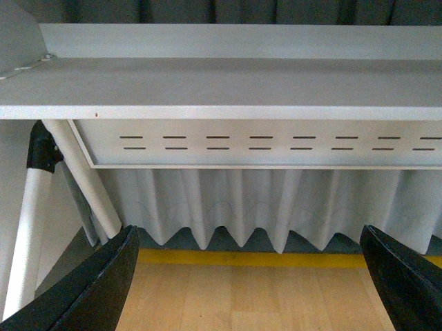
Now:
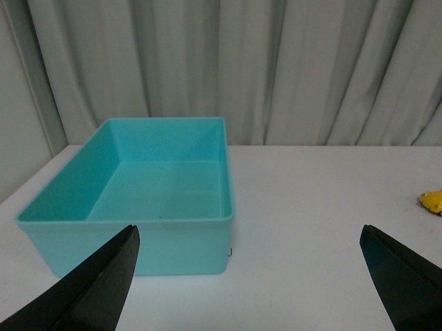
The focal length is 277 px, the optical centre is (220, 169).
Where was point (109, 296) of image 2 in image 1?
on the gripper
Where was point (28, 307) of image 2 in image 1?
on the gripper
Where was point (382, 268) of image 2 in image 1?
on the gripper
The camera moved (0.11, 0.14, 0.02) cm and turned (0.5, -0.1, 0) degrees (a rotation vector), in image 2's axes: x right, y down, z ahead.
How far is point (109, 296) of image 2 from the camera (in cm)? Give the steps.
Same point in image 1: it moves with the camera, so can't triangulate
Estimated depth ≈ 8.0 cm
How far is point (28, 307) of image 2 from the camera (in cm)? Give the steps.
Same point in image 1: it moves with the camera, so can't triangulate
Estimated depth ≈ 6.1 cm
